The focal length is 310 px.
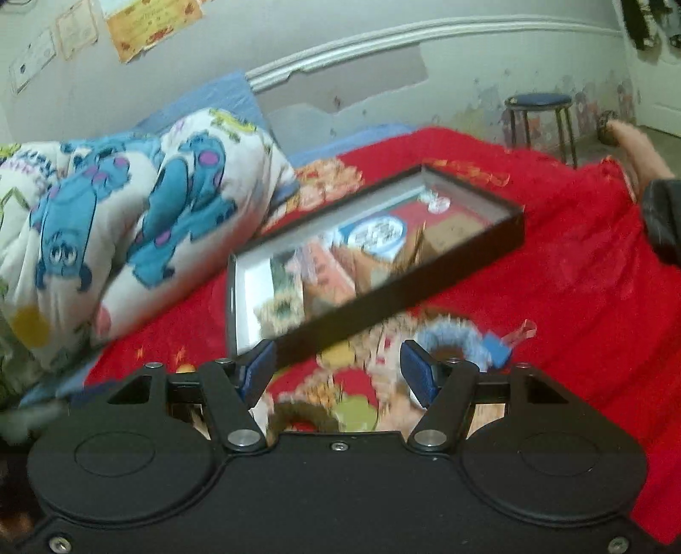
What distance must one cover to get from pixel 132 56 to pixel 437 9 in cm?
129.2

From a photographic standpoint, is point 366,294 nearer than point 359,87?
Yes

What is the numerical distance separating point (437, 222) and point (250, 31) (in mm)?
1096

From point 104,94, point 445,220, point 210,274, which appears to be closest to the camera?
point 445,220

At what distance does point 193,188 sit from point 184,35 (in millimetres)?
935

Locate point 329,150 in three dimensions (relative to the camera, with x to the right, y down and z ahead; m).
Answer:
(-0.027, -0.353, 0.913)

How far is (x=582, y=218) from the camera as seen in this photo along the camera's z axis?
0.909 ft

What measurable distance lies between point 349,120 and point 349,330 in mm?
1104

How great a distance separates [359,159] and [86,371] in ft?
2.354

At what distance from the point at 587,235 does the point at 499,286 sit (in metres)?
0.129

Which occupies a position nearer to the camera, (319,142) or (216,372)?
(216,372)

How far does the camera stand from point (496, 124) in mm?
1315

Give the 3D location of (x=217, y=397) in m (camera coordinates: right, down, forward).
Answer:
(-0.030, 0.032, 0.071)

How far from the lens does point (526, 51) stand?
1.157 metres

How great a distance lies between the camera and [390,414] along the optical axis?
20.9cm

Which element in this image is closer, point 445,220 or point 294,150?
point 445,220

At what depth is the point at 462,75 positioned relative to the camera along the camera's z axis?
1174mm

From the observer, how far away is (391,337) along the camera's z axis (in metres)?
0.268

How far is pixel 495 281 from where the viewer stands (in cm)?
27.3

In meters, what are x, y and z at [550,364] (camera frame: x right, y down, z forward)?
(0.150, 0.068, 0.180)

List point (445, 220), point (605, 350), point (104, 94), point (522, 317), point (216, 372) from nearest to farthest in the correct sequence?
1. point (216, 372)
2. point (605, 350)
3. point (522, 317)
4. point (445, 220)
5. point (104, 94)

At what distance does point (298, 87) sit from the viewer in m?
1.072

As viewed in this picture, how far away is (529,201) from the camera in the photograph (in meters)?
0.324
